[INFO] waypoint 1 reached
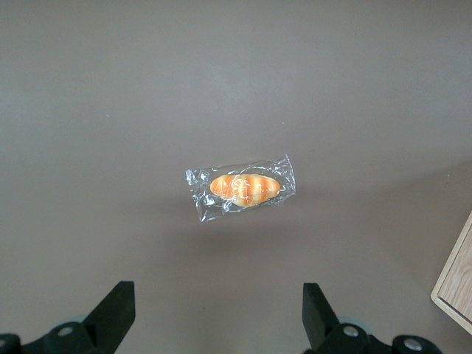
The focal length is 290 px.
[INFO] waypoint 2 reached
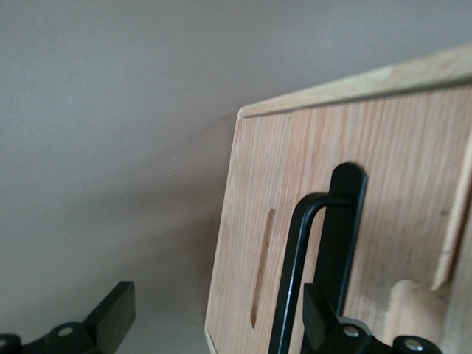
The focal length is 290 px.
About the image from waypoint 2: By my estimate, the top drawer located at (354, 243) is 156mm from the camera.
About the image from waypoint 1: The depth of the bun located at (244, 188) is 529mm.
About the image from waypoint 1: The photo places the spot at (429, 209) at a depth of 584mm.
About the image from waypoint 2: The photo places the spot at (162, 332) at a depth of 402mm.
